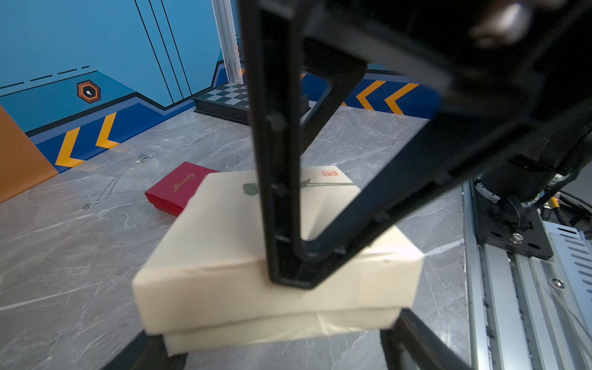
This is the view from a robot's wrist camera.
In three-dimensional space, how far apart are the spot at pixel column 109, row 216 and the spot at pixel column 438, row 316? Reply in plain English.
Around 464 mm, point to point.
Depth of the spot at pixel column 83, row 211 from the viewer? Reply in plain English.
That's 345 mm.
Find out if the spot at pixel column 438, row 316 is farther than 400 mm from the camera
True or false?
false
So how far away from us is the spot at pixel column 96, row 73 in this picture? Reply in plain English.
It's about 467 mm away.
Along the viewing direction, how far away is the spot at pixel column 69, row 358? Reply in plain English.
Around 203 mm.
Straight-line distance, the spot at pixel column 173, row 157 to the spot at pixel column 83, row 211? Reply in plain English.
It's about 173 mm.
